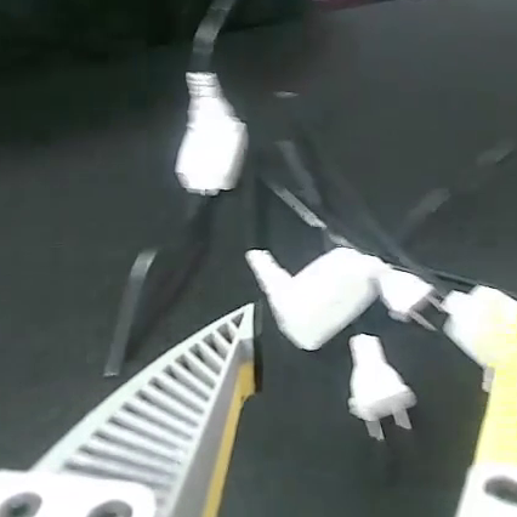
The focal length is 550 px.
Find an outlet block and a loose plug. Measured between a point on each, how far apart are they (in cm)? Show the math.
Outlet block: at (321, 297), depth: about 25.6 cm
Loose plug: at (375, 384), depth: about 23.8 cm
Difference in the image plane: about 4.1 cm
Depth difference = 25.6 - 23.8 = 1.8 cm
Distance = sqrt(difference in the image plane^2 + depth difference^2) = sqrt(4.1^2 + 1.8^2) = 4.5 cm
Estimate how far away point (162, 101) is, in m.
0.385
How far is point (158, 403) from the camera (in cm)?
9.3
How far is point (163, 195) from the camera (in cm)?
33.2
